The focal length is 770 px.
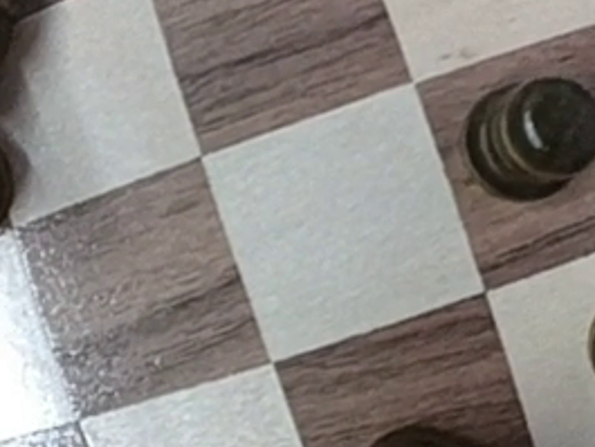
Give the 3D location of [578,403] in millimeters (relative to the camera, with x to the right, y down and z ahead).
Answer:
(39, 25, 100)

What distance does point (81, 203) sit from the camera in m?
0.107

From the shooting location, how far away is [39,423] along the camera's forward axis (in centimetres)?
10.8

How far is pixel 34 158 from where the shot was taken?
108 millimetres

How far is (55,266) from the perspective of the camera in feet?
0.353

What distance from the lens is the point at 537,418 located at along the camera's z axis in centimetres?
10.1

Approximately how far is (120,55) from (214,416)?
0.053m

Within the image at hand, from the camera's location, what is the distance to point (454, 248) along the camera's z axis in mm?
102

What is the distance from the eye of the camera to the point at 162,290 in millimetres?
106

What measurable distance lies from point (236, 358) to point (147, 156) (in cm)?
3.1

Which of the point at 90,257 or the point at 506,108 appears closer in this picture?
the point at 506,108

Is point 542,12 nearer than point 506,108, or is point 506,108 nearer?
point 506,108

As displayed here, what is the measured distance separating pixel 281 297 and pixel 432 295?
0.80 inches

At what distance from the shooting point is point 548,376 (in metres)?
0.100

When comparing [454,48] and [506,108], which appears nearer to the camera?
[506,108]

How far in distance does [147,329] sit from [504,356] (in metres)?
0.049

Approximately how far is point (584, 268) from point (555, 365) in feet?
0.045

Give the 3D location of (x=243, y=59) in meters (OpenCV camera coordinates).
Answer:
(-0.007, -0.023, 0.104)

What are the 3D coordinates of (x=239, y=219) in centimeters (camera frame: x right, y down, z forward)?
(-0.8, -0.1, 10.5)

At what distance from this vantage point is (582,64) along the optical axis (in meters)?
0.099

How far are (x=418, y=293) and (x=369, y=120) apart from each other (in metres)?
0.024
